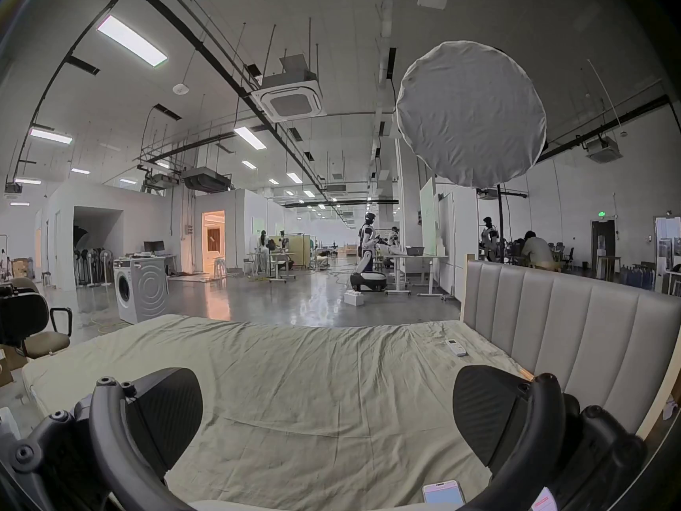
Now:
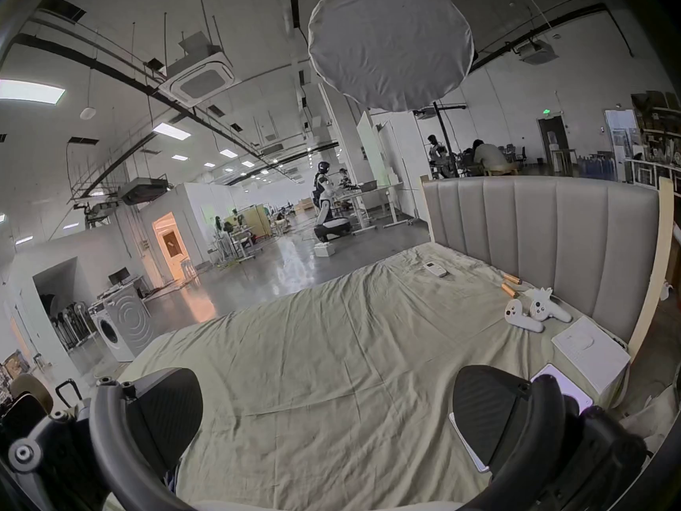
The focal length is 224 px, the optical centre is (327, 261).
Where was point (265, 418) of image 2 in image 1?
[241, 427]
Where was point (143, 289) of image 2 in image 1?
[171, 268]
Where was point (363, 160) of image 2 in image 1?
[417, 225]
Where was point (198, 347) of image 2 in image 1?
[203, 339]
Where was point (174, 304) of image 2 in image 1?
[194, 293]
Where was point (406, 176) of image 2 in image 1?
[453, 251]
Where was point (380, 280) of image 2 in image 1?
[400, 342]
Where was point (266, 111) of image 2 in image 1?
[341, 150]
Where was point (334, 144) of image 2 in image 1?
[393, 201]
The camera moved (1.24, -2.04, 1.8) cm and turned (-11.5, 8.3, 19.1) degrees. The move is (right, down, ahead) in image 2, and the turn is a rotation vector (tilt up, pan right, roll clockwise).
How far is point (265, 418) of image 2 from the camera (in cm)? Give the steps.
Match in image 1: (241, 427)
Lens distortion: too large to triangulate
Depth by eye ≈ 47.1 cm
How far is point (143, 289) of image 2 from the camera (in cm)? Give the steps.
Match in image 1: (171, 268)
Lens distortion: too large to triangulate
Depth by eye ≈ 575.3 cm
